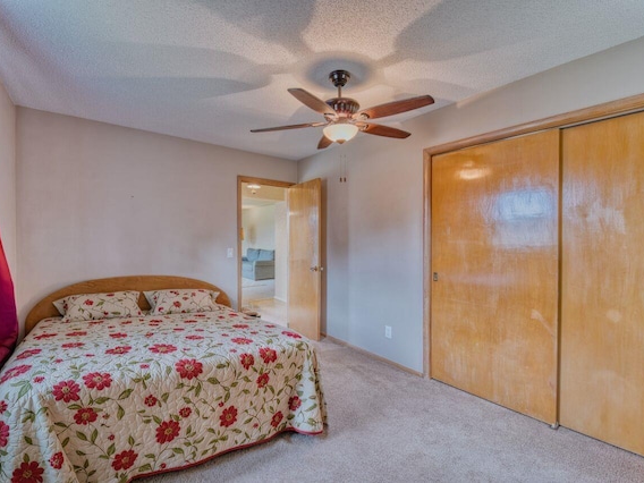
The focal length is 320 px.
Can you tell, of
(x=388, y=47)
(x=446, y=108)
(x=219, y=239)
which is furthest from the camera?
(x=219, y=239)

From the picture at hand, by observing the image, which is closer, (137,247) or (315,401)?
(315,401)

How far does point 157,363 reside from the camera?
1791mm

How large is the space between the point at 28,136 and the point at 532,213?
13.7 ft

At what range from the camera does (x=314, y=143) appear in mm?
3794

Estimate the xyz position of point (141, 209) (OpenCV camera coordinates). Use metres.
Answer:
(-1.88, -0.34, 3.33)

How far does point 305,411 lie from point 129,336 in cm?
132

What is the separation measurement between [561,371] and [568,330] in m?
0.29

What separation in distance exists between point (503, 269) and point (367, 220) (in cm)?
143

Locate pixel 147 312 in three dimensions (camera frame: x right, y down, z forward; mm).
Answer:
(-1722, 699, 3166)

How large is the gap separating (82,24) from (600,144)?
3091mm

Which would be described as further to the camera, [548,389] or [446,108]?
[446,108]

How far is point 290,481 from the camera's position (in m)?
1.72

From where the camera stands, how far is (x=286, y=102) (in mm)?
2670

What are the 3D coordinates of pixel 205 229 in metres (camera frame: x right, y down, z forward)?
(-1.36, -0.14, 3.74)

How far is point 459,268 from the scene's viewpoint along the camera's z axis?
2.76 metres

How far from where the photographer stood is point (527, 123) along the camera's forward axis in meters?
2.33

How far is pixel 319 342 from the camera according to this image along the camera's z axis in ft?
13.1

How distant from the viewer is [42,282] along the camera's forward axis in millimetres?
2848

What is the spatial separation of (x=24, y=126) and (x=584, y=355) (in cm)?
469

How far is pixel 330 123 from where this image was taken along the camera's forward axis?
2.13 m

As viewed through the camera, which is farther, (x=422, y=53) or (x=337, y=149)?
(x=337, y=149)

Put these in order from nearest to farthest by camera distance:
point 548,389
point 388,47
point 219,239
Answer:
point 388,47, point 548,389, point 219,239
